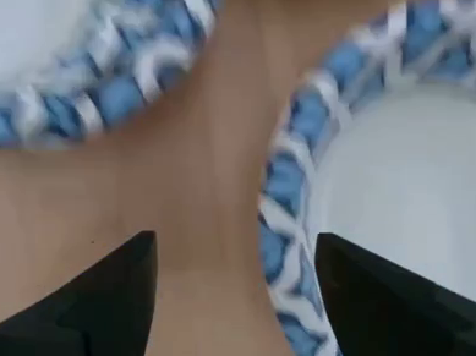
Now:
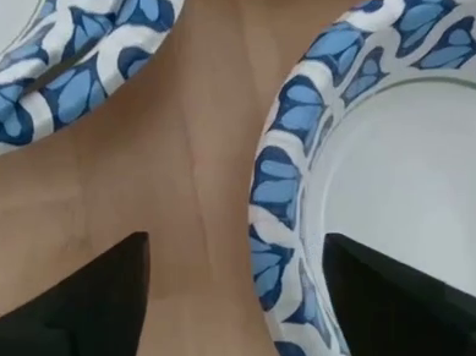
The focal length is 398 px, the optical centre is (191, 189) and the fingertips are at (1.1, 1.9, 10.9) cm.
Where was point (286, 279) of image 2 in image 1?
[288, 260]
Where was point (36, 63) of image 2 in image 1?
[86, 70]
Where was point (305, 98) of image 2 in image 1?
[313, 105]
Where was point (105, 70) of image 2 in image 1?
[145, 80]
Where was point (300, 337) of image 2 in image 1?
[297, 307]
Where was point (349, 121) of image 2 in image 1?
[354, 126]
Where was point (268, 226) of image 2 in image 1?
[275, 215]
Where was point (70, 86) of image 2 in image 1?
[115, 92]
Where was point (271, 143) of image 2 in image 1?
[281, 143]
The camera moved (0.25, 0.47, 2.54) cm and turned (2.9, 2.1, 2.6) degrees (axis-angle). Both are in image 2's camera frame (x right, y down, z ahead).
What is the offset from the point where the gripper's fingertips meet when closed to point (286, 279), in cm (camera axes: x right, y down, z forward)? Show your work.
Same point in image 1: (288, 260)
Lens distortion: small
Without the rotation = (288, 260) rotated by (-2.9, -2.1, -2.6) degrees = (277, 276)
Disparity in x = 277 - 286 = -9 px, too small to triangulate
Depth ≈ 12.7 cm
Right of the camera = (x - centre x) * depth / focal length = (286 - 191) * 12.7 / 398 = 3.0 cm
Down from the camera = (y - centre y) * depth / focal length = (279 - 189) * 12.7 / 398 = 2.9 cm
From the fingertips = (right, down, depth) - fingertips = (3.0, 2.9, 12.7) - (1.1, 1.9, 10.9) = (1.9, 1.0, 1.8) cm
Would closing now pinch that exact spot? maybe
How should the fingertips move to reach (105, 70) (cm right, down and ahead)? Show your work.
Same point in image 1: (145, 80)
Lens distortion: small
Without the rotation = (145, 80) rotated by (-2.9, -2.1, -2.6) degrees = (126, 103)
Disparity in y = 103 - 70 = 33 px
Pixels from centre = 103 - 189 = -86 px
Depth = (focal length * move down - pixels from centre * move ahead) / disparity = (398 * 0.47 - (-86) * 2.54) / 33 = (187.06 - (-218.44)) / 33 = 405.5 / 33 = 12.3 cm
Right of the camera = (x - centre x) * depth / focal length = (105 - 191) * 12.3 / 398 = -2.7 cm
Down from the camera = (y - centre y) * depth / focal length = (70 - 189) * 12.3 / 398 = -3.7 cm
From the fingertips = (right, down, depth) - fingertips = (-2.7, -3.7, 12.3) - (1.1, 1.9, 10.9) = (-3.8, -5.6, 1.4) cm
Would closing now pinch that exact spot? no
